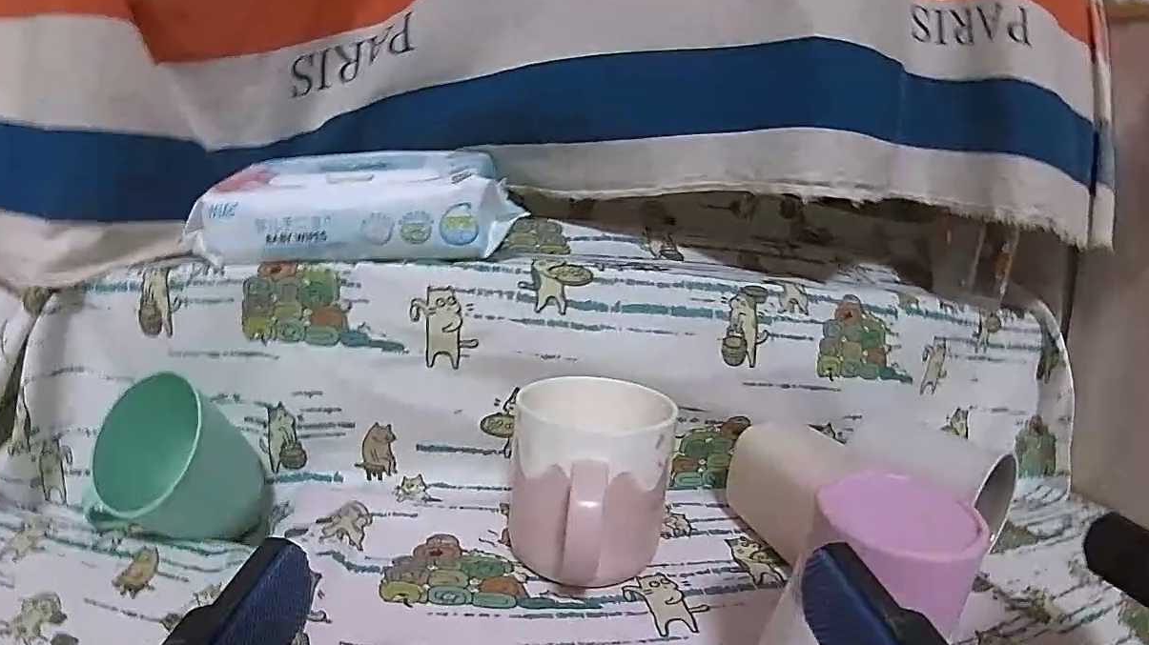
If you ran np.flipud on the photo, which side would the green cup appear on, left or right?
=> Left.
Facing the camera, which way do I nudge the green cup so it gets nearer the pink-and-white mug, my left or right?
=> Left.
